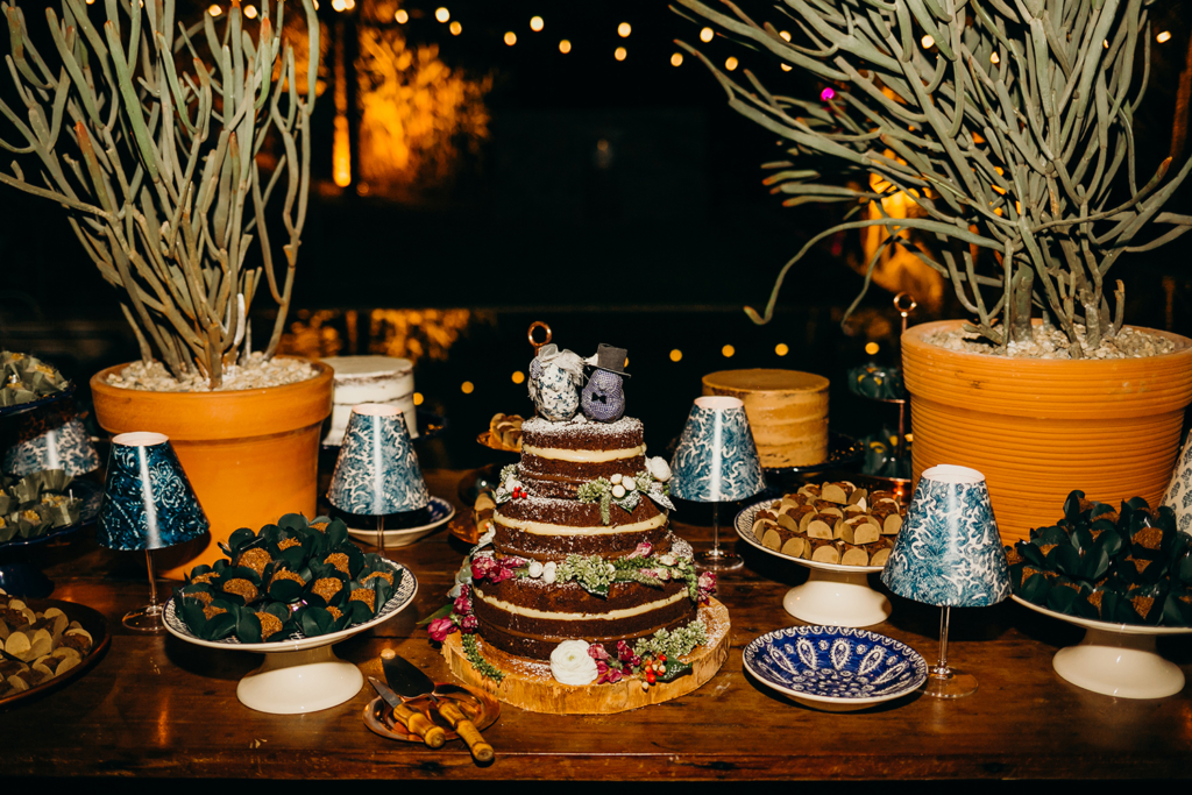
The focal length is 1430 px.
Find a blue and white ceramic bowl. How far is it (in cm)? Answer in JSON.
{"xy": [836, 666], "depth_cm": 162.1}
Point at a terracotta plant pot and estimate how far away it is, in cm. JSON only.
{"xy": [229, 451], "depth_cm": 191.4}
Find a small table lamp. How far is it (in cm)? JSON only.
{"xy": [949, 559], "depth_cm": 152.3}
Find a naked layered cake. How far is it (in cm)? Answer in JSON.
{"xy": [581, 544], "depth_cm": 160.0}
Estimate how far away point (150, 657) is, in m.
1.690
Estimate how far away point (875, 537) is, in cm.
175.5
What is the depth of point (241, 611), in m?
1.534
